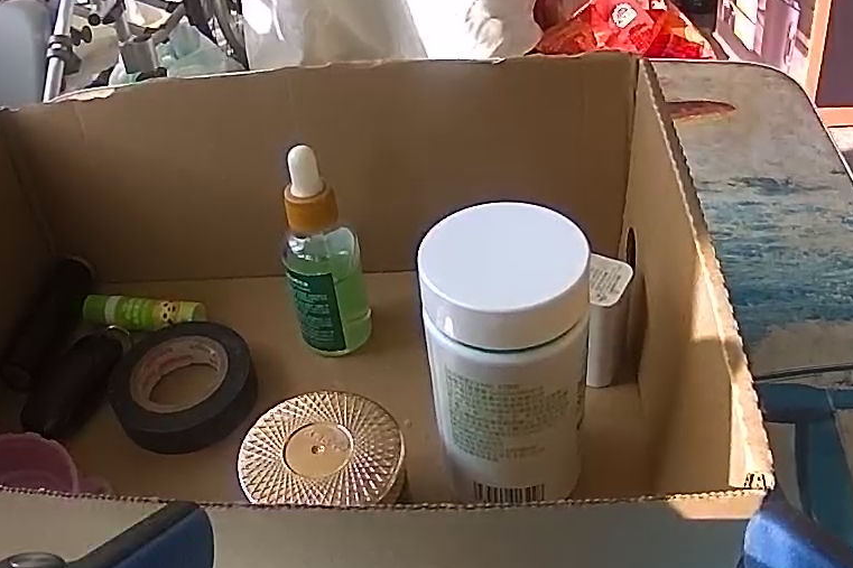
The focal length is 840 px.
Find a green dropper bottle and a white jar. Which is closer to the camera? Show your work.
Green dropper bottle: pixel (324, 264), depth ≈ 34.5 cm
White jar: pixel (504, 270), depth ≈ 24.8 cm
Compare the depths: 24.8 < 34.5
Answer: white jar
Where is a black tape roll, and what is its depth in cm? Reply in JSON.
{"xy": [161, 426], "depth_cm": 33.4}
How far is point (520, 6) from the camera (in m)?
1.396
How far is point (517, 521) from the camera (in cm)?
18.3
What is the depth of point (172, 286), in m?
0.416
